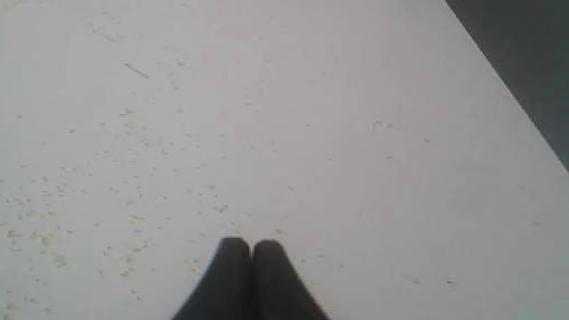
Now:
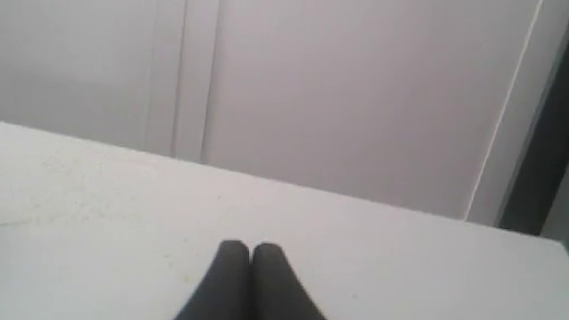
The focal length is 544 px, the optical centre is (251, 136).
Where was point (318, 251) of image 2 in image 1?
[229, 12]
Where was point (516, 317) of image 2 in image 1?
[396, 38]
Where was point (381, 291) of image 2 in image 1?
[285, 33]
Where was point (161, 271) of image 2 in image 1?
[87, 36]
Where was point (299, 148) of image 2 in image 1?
out of view
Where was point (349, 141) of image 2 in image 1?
out of view
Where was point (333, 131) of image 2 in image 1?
out of view
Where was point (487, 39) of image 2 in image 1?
out of view
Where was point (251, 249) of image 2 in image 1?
on the gripper
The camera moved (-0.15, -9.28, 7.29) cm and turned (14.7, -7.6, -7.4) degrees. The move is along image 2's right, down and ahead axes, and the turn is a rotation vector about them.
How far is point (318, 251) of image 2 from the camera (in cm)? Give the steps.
Match in image 1: (229, 12)
Lens distortion: small
Corrected for the turn = (229, 12) rotated by (-14.7, 7.6, 7.4) degrees = (308, 156)
Disparity in y = 156 − 251 = -95 px
Pixels from centre = 156 − 136 = 20 px
Depth = (focal length × move down − pixels from centre × move ahead) ÷ disparity = (544 × (-9.28) − 20 × 7.29) ÷ (-95) = (-5048.32 − 145.8) ÷ (-95) = -5194.12 ÷ (-95) = 54.7 cm
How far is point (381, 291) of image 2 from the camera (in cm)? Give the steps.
Match in image 1: (285, 33)
Lens distortion: small
Corrected for the turn = (285, 33) rotated by (-14.7, 7.6, 7.4) degrees = (362, 183)
Disparity in y = 183 − 291 = -108 px
Pixels from centre = 183 − 136 = 47 px
Depth = (focal length × move down − pixels from centre × move ahead) ÷ disparity = (544 × (-9.28) − 47 × 7.29) ÷ (-108) = (-5048.32 − 342.63) ÷ (-108) = -5390.95 ÷ (-108) = 49.9 cm
